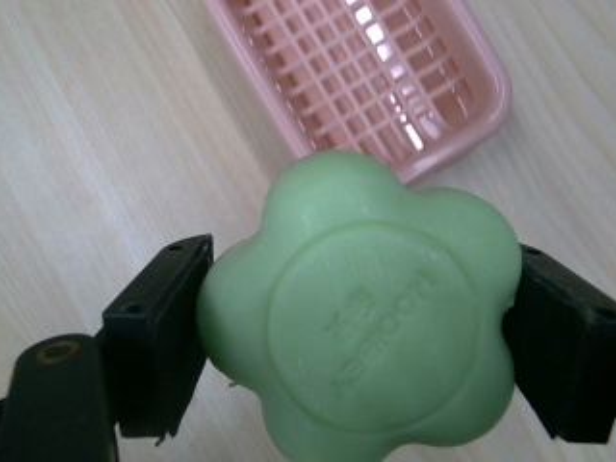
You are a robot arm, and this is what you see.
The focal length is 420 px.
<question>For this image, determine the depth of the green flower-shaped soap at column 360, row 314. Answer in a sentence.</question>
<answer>The green flower-shaped soap at column 360, row 314 sits 0.070 m from the camera.</answer>
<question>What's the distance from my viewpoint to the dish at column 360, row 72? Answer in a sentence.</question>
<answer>The dish at column 360, row 72 lies at roughly 0.172 m from the camera.</answer>
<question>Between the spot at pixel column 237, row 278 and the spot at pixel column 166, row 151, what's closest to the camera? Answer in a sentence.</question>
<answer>From the camera's viewpoint, the closer of the spot at pixel column 237, row 278 and the spot at pixel column 166, row 151 is the spot at pixel column 237, row 278.</answer>
